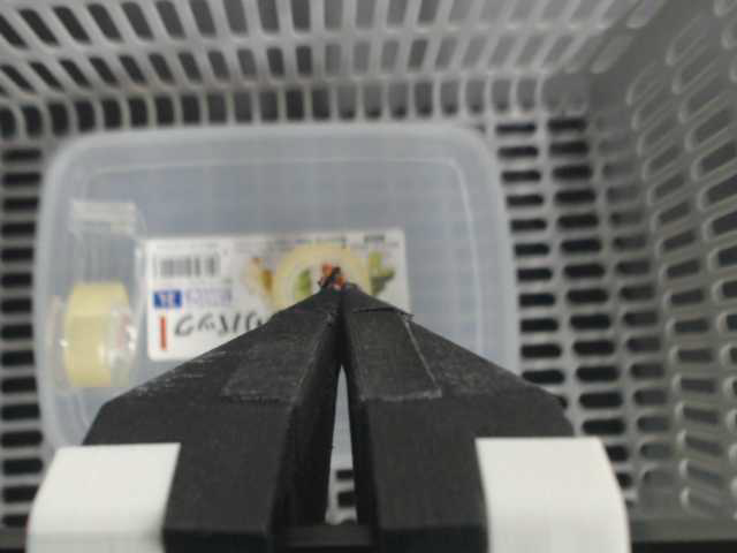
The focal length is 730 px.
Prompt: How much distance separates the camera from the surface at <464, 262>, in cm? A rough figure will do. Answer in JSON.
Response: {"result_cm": 32}

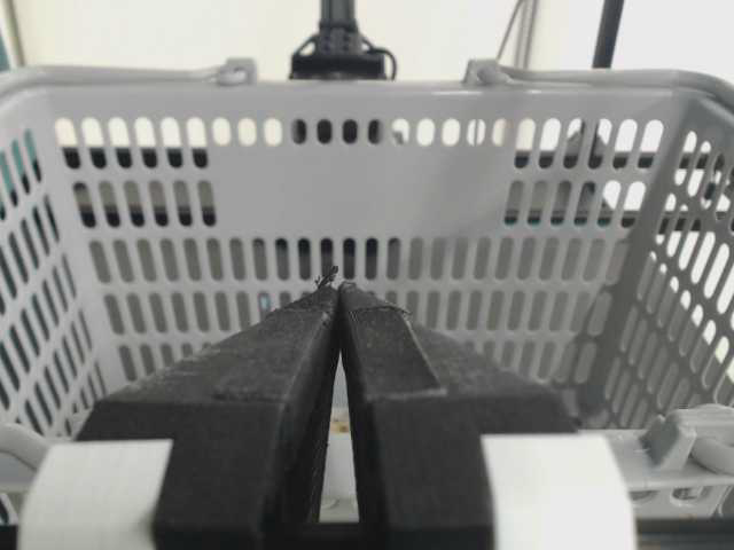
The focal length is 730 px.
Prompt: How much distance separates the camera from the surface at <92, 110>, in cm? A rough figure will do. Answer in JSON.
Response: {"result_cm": 40}

